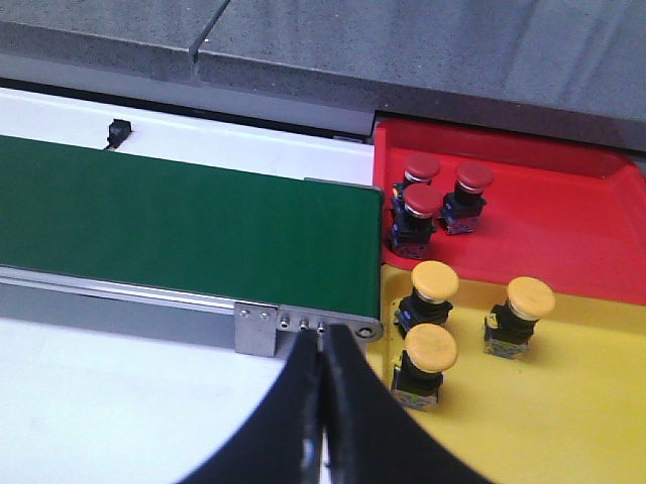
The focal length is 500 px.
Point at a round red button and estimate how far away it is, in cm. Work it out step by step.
Pixel: (422, 199)
Opposite edges: (404, 200), (442, 200)
Size in the image = 442 - 404 = 38 px
Actual size: about 3.5 cm
Depth = focal length * actual size / size in the image = 500 * 3.5 / 38 = 46.1 cm
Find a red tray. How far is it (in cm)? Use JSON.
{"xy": [563, 217], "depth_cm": 57.7}
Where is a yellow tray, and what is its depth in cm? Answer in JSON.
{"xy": [557, 415], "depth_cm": 40.3}
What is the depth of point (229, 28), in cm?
62.4
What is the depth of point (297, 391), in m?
0.084
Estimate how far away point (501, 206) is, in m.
0.579
